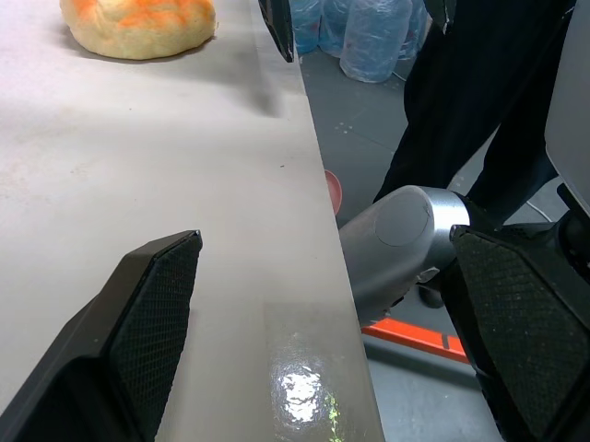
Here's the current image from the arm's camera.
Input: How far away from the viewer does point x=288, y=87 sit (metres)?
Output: 0.220 m
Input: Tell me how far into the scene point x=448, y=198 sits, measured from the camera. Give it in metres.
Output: 0.334 m
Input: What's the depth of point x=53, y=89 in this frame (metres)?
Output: 0.198 m
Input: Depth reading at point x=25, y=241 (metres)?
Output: 0.132 m
